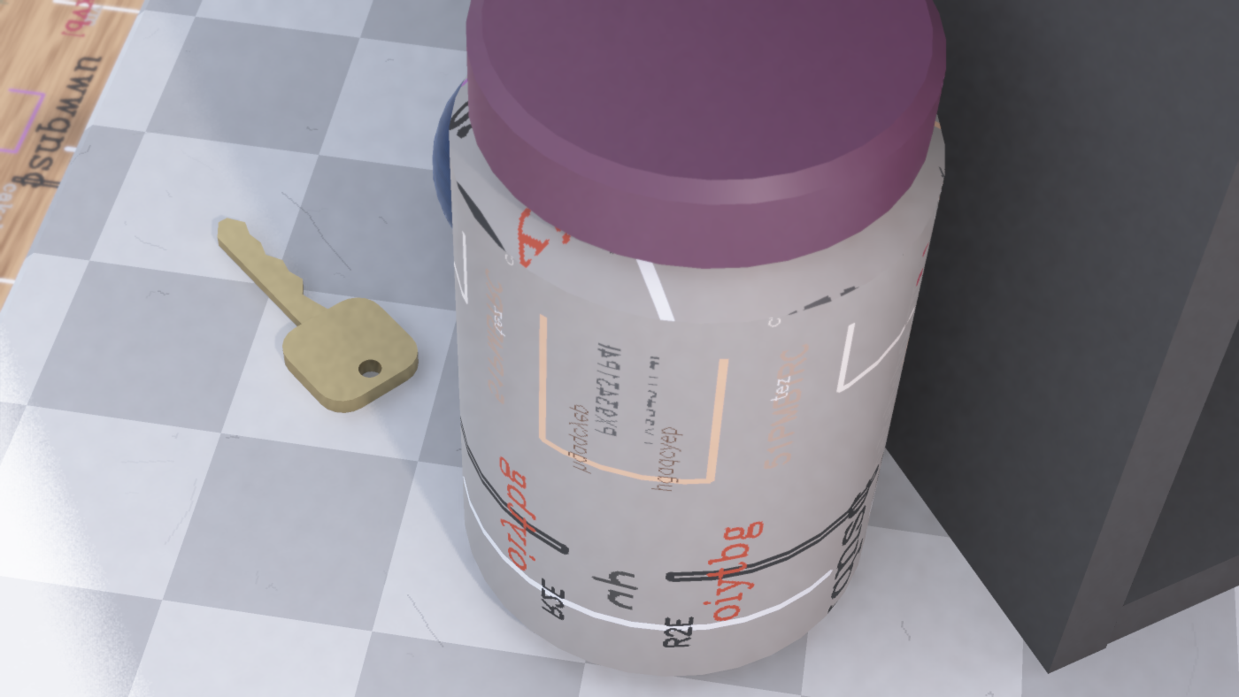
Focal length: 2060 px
Input: Depth of the spot at pixel (1189, 41) from the viewer, in m? Format: JSON
Output: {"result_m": 0.237}
Input: Can you estimate how far the jar near (685, 308) is from the key near (326, 333), in m? Format: JSON
Output: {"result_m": 0.123}
Input: i need the depth for the key near (326, 333)
[m] Format: JSON
Output: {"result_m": 0.358}
Input: Checking: how far is the jar near (685, 308) from my camera right now, in m? Format: JSON
Output: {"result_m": 0.250}
Input: Let me know the depth of the spot at pixel (480, 517). [m] Format: JSON
Output: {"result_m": 0.311}
Input: Estimate depth: the spot at pixel (693, 225). [m] Format: JSON
Output: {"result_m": 0.241}
